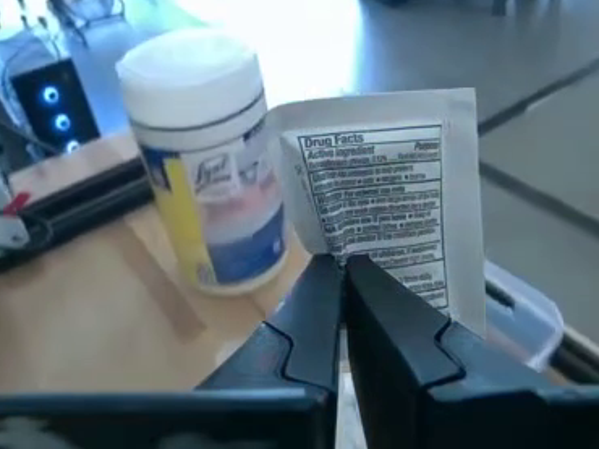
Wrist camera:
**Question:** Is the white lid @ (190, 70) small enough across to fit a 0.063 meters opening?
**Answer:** No.

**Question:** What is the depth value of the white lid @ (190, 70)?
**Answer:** 36.7 centimeters.

